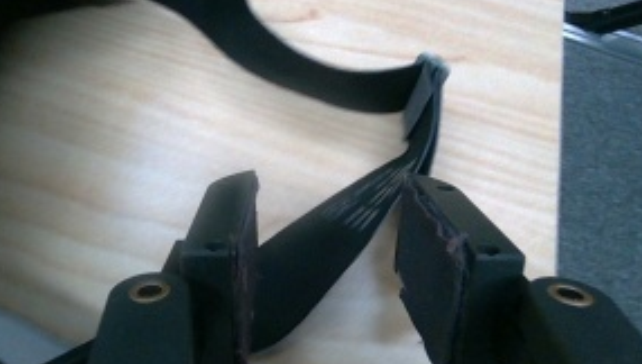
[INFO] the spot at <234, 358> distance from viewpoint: 7.8 centimeters
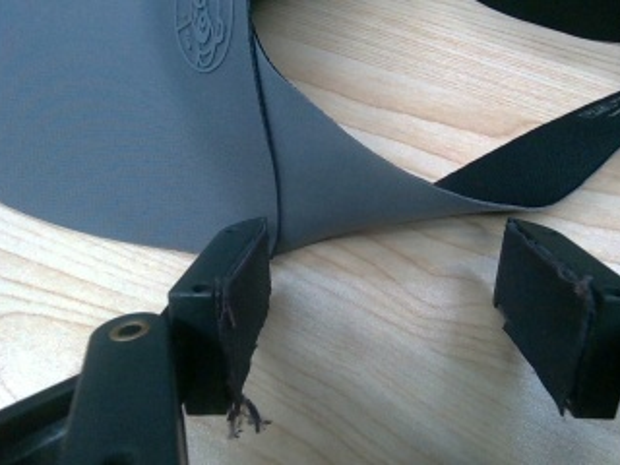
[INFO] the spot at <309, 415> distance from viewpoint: 9.5 centimeters
